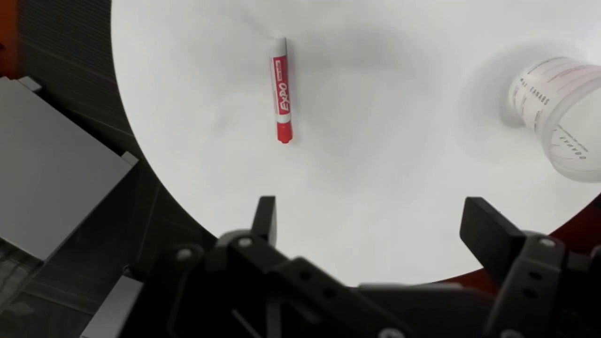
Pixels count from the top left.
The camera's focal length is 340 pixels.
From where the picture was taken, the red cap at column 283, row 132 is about 41.2 centimeters away.
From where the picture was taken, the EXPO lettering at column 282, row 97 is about 38.8 centimeters away.
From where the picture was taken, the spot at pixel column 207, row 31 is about 37.6 centimeters away.
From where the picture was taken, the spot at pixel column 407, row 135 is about 42.0 centimeters away.
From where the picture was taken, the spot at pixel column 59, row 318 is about 201.7 centimeters away.
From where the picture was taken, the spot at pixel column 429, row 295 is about 9.3 centimeters away.
